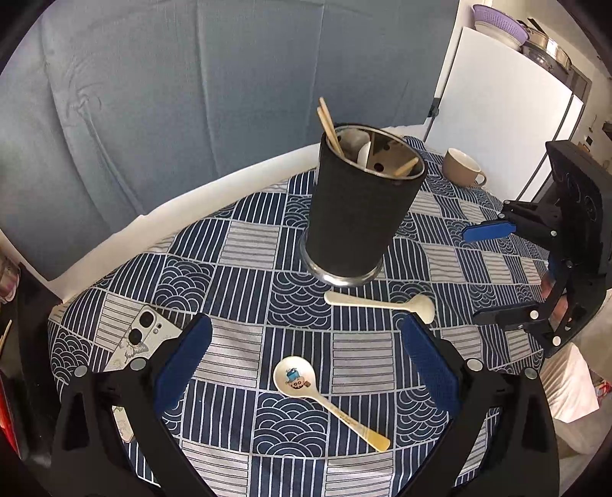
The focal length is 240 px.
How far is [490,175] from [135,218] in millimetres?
1077

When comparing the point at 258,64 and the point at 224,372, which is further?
the point at 258,64

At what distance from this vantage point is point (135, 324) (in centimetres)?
21.4

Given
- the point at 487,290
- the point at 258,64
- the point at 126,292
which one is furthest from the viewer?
the point at 487,290

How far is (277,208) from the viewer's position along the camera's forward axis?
362 mm

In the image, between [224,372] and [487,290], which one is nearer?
[224,372]

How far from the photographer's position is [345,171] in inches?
7.17

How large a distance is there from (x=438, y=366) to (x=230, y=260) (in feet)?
0.887

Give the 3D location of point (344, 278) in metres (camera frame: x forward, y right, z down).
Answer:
(0.289, 0.049, 0.037)

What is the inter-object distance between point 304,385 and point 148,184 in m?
0.344

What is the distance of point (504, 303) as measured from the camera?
29.7cm

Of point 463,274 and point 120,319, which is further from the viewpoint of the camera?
point 463,274

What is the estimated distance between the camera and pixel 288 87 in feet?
1.072

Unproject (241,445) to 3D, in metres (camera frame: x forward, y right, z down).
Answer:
(0.166, -0.063, 0.195)

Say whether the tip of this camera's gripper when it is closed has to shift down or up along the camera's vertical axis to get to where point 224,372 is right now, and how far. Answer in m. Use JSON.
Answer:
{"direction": "down", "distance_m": 0.095}

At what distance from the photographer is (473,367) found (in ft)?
0.204

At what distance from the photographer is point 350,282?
11.42 inches

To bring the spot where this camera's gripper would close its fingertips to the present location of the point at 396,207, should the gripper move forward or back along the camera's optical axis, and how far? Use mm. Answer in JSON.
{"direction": "forward", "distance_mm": 67}

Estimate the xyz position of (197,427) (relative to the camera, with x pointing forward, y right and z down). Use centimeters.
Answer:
(16.9, -11.0, 18.2)

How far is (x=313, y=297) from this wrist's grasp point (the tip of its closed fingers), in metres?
0.151

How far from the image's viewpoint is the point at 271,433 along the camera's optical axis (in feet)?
0.588

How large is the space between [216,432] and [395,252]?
33.2cm

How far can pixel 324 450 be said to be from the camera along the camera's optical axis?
0.172 meters

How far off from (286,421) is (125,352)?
0.639ft

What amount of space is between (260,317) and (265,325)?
0.43 inches

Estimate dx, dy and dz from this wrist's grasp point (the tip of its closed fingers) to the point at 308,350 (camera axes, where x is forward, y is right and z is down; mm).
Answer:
(106, 4, 74)

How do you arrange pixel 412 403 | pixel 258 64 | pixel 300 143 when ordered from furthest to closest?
pixel 300 143, pixel 258 64, pixel 412 403
